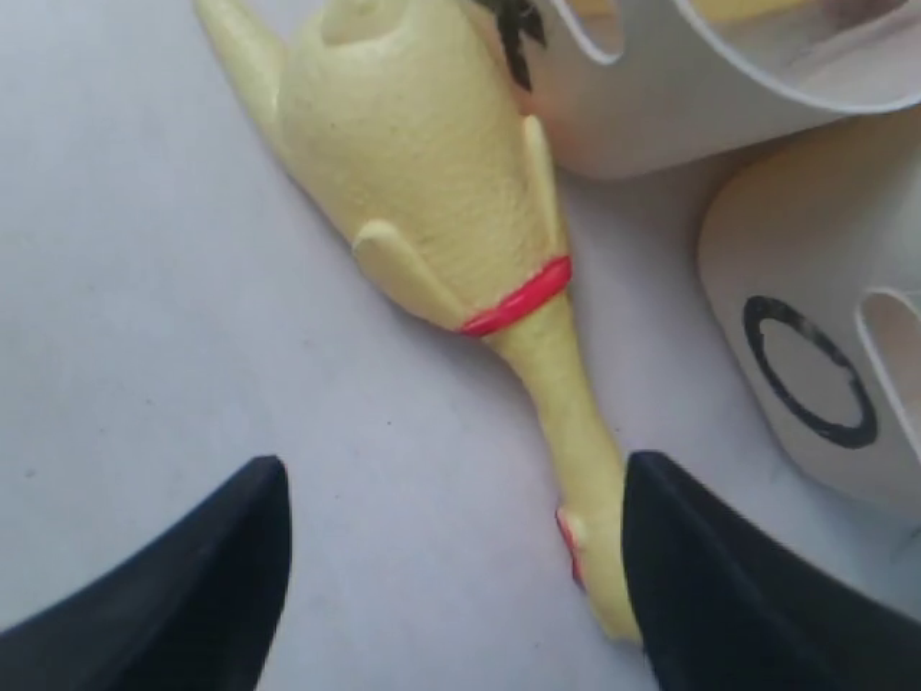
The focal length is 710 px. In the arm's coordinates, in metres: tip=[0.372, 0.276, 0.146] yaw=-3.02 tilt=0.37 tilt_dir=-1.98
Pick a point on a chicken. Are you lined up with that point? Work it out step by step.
Chicken: pixel (433, 160)
Where the gripper would land: (369, 378)
Offset right in the image ≈ 0.014 m
Offset up in the image ≈ 0.077 m
Image right, in the arm's axes = (cos(yaw), sin(yaw)) = (cos(-3.02), sin(-3.02)) = (-0.993, -0.121)
Image up, in the arm's axes = (-sin(yaw), cos(yaw)) = (0.121, -0.993)
Move = offset right × image right + offset up × image up = 0.014 × (-0.993, -0.121) + 0.077 × (0.121, -0.993) = (-0.005, -0.078) m
New position = tip + move = (0.372, 0.276) + (-0.005, -0.078) = (0.367, 0.198) m
Length of the move = √((-0.005)² + (-0.078)²) = 0.078 m
Lined up (within 0.02 m)? 0.078 ≥ 0.02, so no
